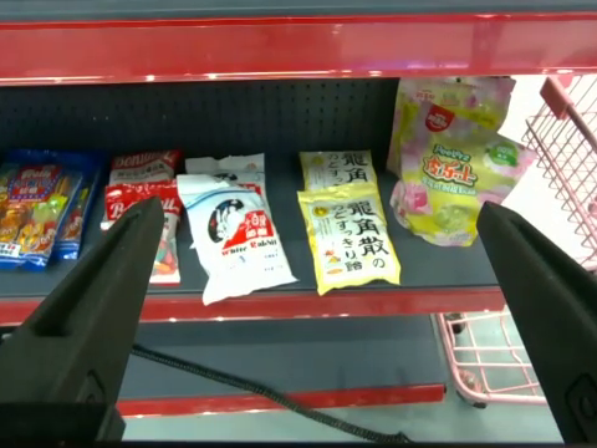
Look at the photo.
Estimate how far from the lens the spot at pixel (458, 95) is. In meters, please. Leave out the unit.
0.595
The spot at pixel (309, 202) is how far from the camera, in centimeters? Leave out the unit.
64.8
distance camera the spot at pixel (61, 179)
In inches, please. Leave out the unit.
25.6
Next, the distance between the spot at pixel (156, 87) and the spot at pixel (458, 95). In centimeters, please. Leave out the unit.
44.4
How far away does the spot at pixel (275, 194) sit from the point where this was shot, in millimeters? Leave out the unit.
676
